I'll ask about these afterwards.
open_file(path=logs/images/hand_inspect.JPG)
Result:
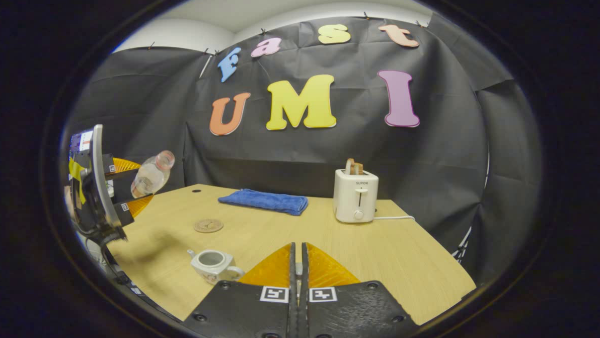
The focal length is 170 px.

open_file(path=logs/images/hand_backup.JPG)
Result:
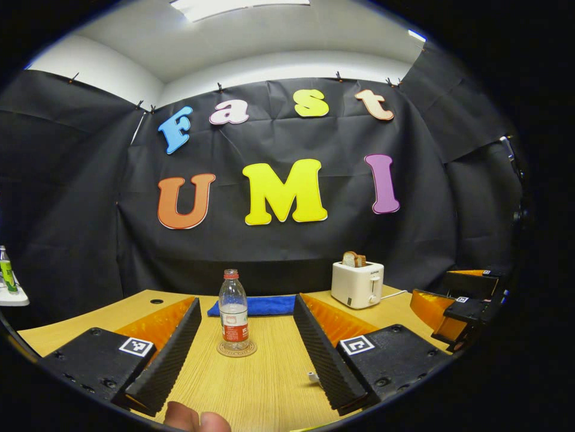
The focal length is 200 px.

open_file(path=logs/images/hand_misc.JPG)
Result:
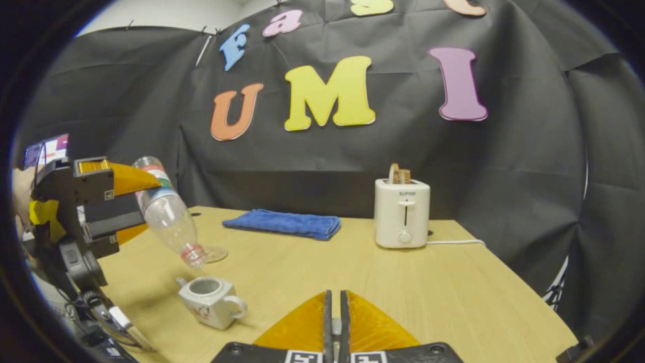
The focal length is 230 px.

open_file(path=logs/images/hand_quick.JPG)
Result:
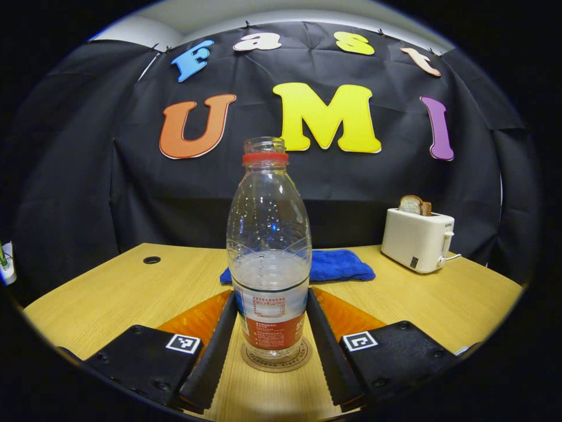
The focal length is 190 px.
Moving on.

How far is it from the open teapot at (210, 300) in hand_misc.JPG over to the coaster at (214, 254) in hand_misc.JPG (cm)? They're about 26.6 centimetres apart.
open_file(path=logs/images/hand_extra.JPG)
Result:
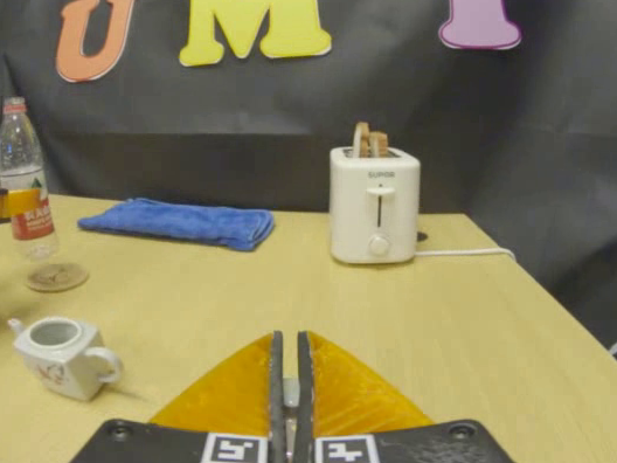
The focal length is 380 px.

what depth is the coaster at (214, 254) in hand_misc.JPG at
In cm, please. Maybe 42.0 centimetres.
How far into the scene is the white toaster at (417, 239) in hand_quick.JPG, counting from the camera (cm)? Roughly 33.9 centimetres from the viewpoint.
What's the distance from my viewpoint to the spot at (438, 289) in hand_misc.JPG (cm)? Approximately 26.2 centimetres.
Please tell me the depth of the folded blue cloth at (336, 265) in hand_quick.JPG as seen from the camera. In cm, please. 38.0 centimetres from the camera.
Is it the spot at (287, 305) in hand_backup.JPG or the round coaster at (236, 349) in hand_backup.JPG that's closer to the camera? The round coaster at (236, 349) in hand_backup.JPG is the nearer one.
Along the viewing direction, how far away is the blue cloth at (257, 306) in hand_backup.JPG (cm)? 53.7 centimetres, roughly.
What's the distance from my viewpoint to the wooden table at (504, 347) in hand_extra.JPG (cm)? Roughly 29.7 centimetres.
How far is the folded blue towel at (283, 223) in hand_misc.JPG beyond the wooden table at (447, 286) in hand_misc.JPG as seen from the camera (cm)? The folded blue towel at (283, 223) in hand_misc.JPG is farther by 34.8 centimetres.
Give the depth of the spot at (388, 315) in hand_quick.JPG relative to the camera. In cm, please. That's 21.8 centimetres.
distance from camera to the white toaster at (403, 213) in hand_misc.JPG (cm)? The white toaster at (403, 213) in hand_misc.JPG sits about 43.6 centimetres away.
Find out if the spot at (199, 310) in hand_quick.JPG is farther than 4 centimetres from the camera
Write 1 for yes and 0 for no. 1
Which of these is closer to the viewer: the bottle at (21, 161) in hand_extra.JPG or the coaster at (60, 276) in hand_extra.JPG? The bottle, by the look of it.
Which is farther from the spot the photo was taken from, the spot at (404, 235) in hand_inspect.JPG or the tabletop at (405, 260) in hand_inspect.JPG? The spot at (404, 235) in hand_inspect.JPG is the farther one.
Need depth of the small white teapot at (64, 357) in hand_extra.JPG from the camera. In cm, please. 20.5 centimetres, roughly.
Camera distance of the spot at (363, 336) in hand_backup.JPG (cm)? It's about 7.3 centimetres away.
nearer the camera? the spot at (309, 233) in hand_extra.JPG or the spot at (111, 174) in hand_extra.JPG The spot at (309, 233) in hand_extra.JPG is nearer.
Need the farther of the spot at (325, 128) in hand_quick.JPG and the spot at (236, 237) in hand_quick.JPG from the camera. Looks like the spot at (325, 128) in hand_quick.JPG.
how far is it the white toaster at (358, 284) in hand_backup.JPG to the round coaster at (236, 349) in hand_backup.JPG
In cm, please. roughly 37.9 centimetres
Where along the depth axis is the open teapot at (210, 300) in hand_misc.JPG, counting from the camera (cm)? The depth is 18.4 centimetres.
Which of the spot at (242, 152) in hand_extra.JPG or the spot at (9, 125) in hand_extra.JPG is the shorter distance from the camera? The spot at (9, 125) in hand_extra.JPG is nearer.
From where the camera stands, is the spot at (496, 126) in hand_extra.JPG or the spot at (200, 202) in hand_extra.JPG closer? It's the spot at (496, 126) in hand_extra.JPG.
